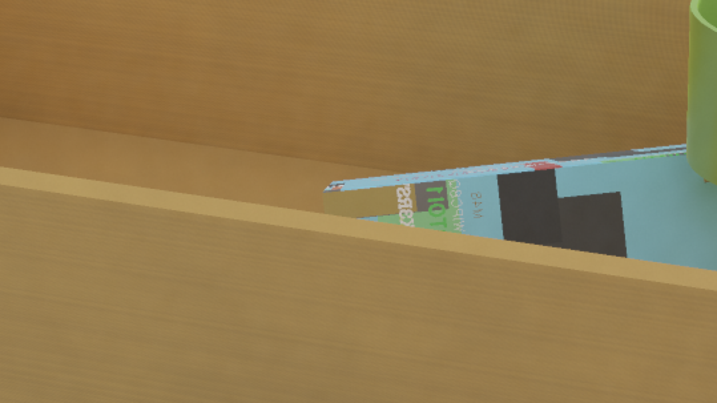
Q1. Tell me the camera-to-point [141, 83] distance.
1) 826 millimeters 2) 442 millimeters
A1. 1

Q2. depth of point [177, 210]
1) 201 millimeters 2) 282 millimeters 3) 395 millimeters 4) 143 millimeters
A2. 3

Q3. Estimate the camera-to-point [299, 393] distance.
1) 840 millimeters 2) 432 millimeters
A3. 2

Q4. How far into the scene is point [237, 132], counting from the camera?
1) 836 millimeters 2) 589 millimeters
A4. 1

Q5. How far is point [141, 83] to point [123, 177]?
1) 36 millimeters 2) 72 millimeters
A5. 2

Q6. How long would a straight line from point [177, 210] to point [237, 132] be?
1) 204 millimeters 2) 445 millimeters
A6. 2

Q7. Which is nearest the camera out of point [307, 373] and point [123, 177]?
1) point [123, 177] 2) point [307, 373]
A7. 2

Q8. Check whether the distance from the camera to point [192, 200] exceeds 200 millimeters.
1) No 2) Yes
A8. 2

